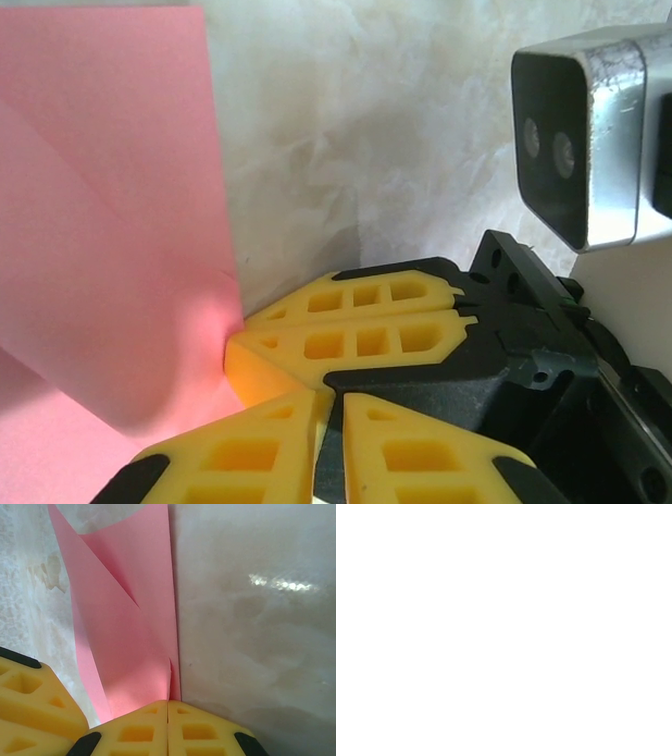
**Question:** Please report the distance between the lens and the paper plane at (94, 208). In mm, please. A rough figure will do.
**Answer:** Roughly 80 mm

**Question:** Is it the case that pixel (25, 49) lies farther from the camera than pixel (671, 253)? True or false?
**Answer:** False

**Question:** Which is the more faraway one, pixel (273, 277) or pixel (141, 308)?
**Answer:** Pixel (273, 277)

